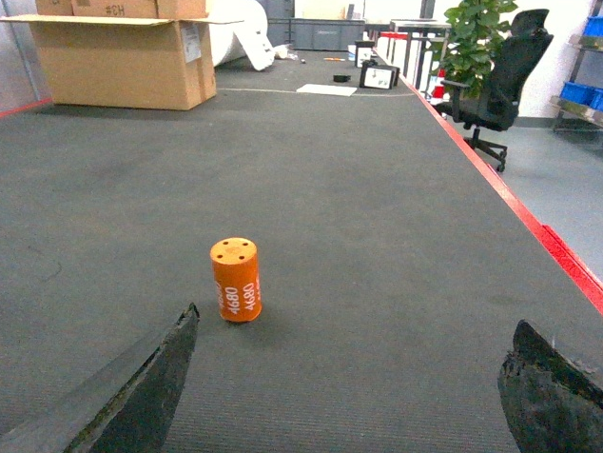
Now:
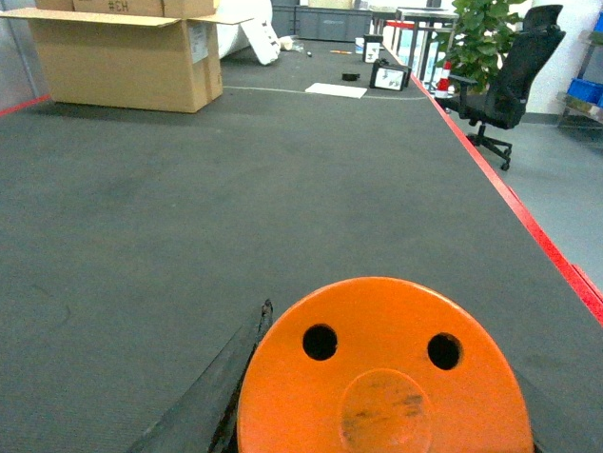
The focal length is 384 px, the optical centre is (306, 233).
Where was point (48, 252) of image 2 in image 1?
[42, 221]
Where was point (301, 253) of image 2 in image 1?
[282, 218]
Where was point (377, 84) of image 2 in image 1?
[366, 83]
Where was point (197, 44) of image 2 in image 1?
[190, 44]
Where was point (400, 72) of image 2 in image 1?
[389, 71]
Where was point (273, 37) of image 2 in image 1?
[267, 45]
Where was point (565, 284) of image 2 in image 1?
[534, 239]
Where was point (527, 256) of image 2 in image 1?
[500, 218]
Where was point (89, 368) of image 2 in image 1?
[76, 309]
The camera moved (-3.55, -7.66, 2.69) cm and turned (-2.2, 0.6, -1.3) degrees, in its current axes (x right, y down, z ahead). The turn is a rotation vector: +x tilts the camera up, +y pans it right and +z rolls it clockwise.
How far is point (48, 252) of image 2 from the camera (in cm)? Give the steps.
In image 1: (42, 221)
Lens distortion: small
Corrected for the turn = (42, 221) rotated by (2.2, -0.6, 1.3) degrees = (36, 200)
Shift in y = 200 - 252 = -52 px
Pixels from centre = 200 - 233 = -33 px
Depth = (focal length * move down - pixels from centre * move ahead) / shift = (384 * (-7.66) - (-33) * 2.69) / (-52) = (-2941.44 - (-88.77)) / (-52) = -2852.67 / (-52) = 54.9 cm
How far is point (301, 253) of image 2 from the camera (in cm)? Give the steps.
In image 1: (282, 218)
Lens distortion: small
Corrected for the turn = (282, 218) rotated by (2.2, -0.6, 1.3) degrees = (278, 203)
Shift in y = 203 - 253 = -50 px
Pixels from centre = 203 - 233 = -30 px
Depth = (focal length * move down - pixels from centre * move ahead) / shift = (384 * (-7.66) - (-30) * 2.69) / (-50) = (-2941.44 - (-80.7)) / (-50) = -2860.74 / (-50) = 57.2 cm
